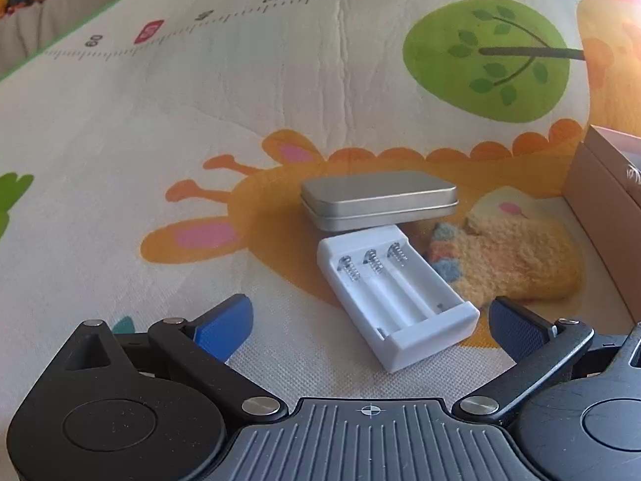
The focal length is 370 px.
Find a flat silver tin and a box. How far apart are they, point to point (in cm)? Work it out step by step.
Flat silver tin: at (378, 199), depth ≈ 20.4 cm
Box: at (630, 239), depth ≈ 19.2 cm
Offset in the image plane ≈ 16.2 cm
Depth offset = 20.4 − 19.2 = 1.2 cm
Distance = √(offset in the image plane² + depth offset²) = √(16.2² + 1.2²) = 16.2 cm
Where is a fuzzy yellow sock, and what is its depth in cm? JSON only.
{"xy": [512, 258], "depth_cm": 19.9}
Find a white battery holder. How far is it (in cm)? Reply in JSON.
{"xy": [398, 293], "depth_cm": 17.6}
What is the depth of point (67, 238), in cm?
18.6
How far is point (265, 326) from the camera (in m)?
0.161
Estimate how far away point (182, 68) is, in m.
0.358
